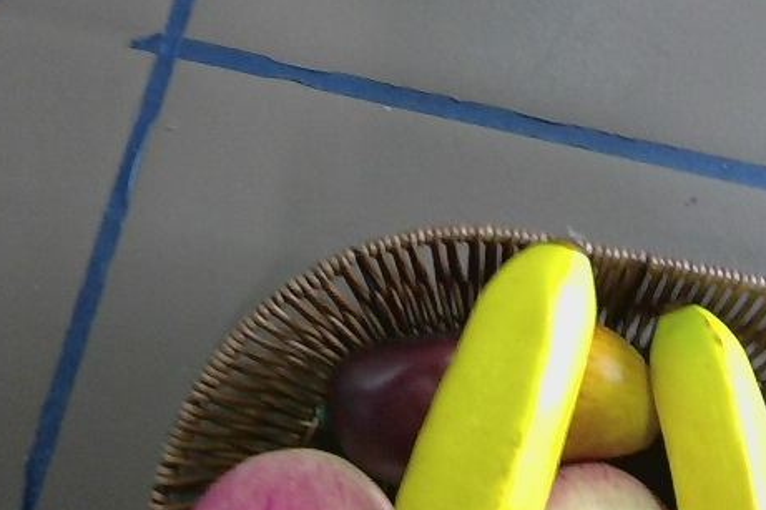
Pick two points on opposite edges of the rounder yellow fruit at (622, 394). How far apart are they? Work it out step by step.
Real size ≈ 4.0 cm
Edge pixels: (606, 458), (634, 348)
Size in the image = √((634 - 606)² + (458 - 348)²) = 114 px
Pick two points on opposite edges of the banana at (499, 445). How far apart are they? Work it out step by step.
Real size ≈ 4.1 cm
Edge pixels: (425, 425), (558, 461)
Size in the image = √((558 - 425)² + (461 - 425)²) = 138 px
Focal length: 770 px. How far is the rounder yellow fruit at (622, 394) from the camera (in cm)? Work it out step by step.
Depth = focal length × real size / size in the image = 770 × 4.0 / 114 = 27.0 cm
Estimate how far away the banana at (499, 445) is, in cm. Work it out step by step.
Depth = focal length × real size / size in the image = 770 × 4.1 / 138 = 22.9 cm
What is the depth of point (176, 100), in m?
0.345
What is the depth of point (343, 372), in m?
0.280
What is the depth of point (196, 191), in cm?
33.9
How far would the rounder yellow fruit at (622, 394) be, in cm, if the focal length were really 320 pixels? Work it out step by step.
Depth = focal length × real size / size in the image = 320 × 4.0 / 114 = 11.2 cm
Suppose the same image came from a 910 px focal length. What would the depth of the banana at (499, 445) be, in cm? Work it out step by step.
Depth = focal length × real size / size in the image = 910 × 4.1 / 138 = 27.0 cm
